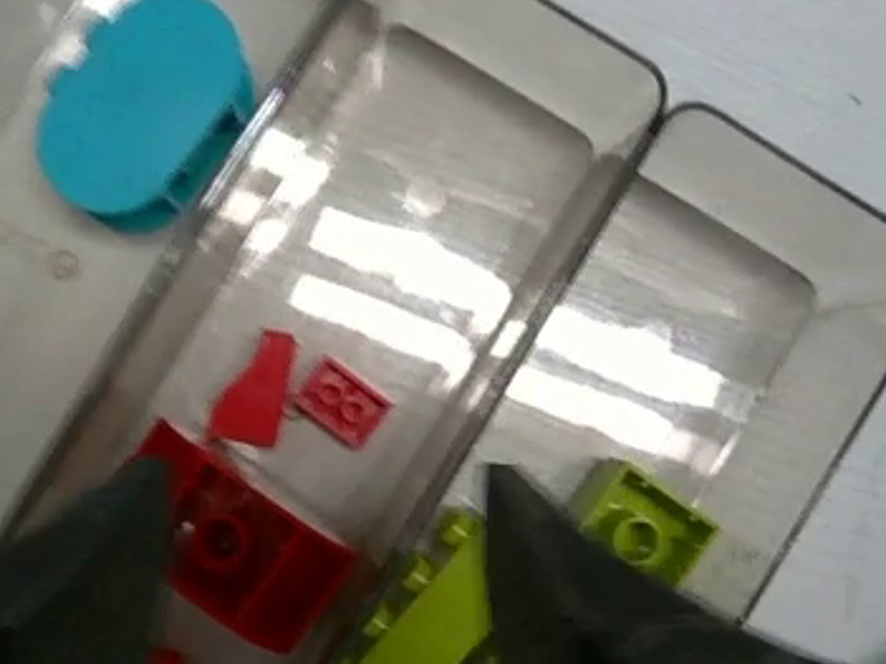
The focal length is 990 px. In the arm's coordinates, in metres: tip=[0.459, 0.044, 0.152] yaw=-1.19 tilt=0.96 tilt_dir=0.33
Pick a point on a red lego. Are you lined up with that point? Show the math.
Red lego: at (256, 566)
Going straight down, the gripper lands at: (312, 465)
Offset right in the image ≈ -0.015 m
Offset up in the image ≈ -0.024 m
Image right, in the arm's axes = (cos(yaw), sin(yaw)) = (cos(-1.19), sin(-1.19)) = (0.372, -0.928)
Image up, in the arm's axes = (-sin(yaw), cos(yaw)) = (0.928, 0.372)
Move = offset right × image right + offset up × image up = -0.015 × (0.372, -0.928) + (-0.024) × (0.928, 0.372) = (-0.028, 0.005) m
Goal = tip + move = (0.459, 0.044) + (-0.028, 0.005) = (0.431, 0.049) m
Distance to move = √((-0.028)² + 0.005²) = 0.028 m
Lined up (within 0.02 m)? 0.028 ≥ 0.02, so no
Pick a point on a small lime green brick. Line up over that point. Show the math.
Small lime green brick: at (660, 533)
Going straight down, the gripper lands at: (312, 465)
Offset right in the image ≈ 0.093 m
Offset up in the image ≈ -0.019 m
Image right, in the arm's axes = (cos(yaw), sin(yaw)) = (cos(-1.19), sin(-1.19)) = (0.372, -0.928)
Image up, in the arm's axes = (-sin(yaw), cos(yaw)) = (0.928, 0.372)
Move = offset right × image right + offset up × image up = 0.093 × (0.372, -0.928) + (-0.019) × (0.928, 0.372) = (0.017, -0.093) m
Goal = tip + move = (0.459, 0.044) + (0.017, -0.093) = (0.476, -0.049) m
Distance to move = √(0.017² + (-0.093)²) = 0.095 m
Lined up to begin with (within 0.02 m)? 0.095 ≥ 0.02, so no
